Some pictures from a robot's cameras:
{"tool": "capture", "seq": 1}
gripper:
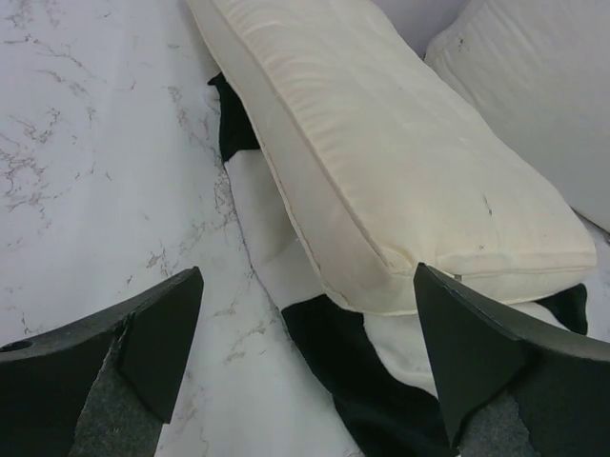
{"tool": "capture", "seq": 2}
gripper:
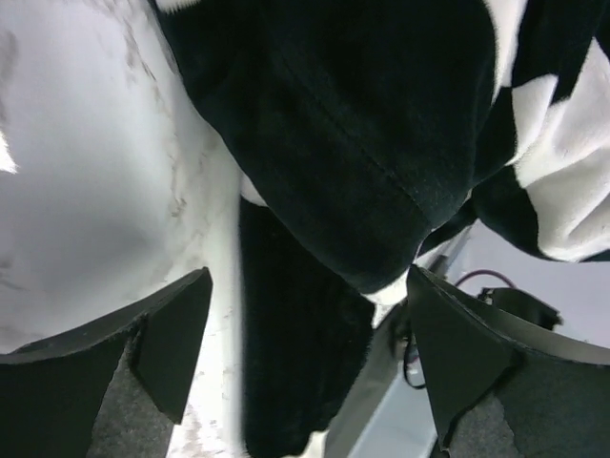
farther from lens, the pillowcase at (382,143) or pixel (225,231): pixel (225,231)
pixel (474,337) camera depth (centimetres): 8.8
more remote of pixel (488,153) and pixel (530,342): pixel (488,153)
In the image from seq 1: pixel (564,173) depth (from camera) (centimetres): 51.7
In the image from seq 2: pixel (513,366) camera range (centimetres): 7.0
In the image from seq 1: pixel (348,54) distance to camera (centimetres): 31.4
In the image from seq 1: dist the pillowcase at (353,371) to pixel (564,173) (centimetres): 45.1
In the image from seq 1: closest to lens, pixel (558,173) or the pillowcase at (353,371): pillowcase at (353,371)
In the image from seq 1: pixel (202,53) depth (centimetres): 42.8
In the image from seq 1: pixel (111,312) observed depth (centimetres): 9.8
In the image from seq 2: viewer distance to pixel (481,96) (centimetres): 12.9
